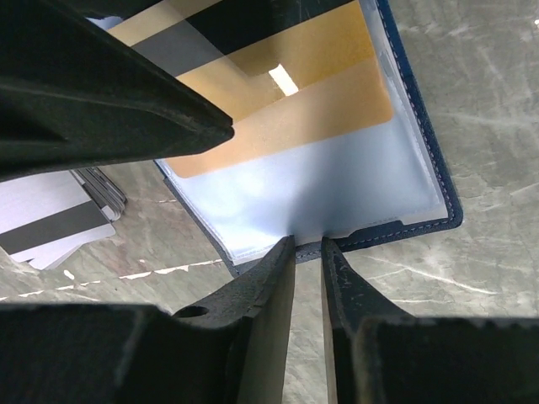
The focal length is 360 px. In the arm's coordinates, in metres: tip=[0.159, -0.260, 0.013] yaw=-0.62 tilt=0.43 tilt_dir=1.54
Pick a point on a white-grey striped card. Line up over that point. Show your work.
White-grey striped card: at (34, 219)
Going straight down, the gripper lands at: (307, 246)
Offset right in the image ≈ -0.139 m
Offset up in the image ≈ -0.006 m, after correcting for the viewing angle (in raw pixels, the point is above the landing spot)
Image right, in the arm's axes = (cos(yaw), sin(yaw)) = (cos(-0.62), sin(-0.62)) = (0.814, -0.581)
Image up, in the arm's axes = (-sin(yaw), cos(yaw)) = (0.581, 0.814)
Move = offset right × image right + offset up × image up = -0.139 × (0.814, -0.581) + (-0.006) × (0.581, 0.814) = (-0.117, 0.076) m
New position = tip + move = (0.159, -0.260) + (-0.117, 0.076) = (0.042, -0.184) m
Length of the move = √((-0.117)² + 0.076²) = 0.140 m
Lined up before the move (within 0.02 m)? 0.140 ≥ 0.02, so no
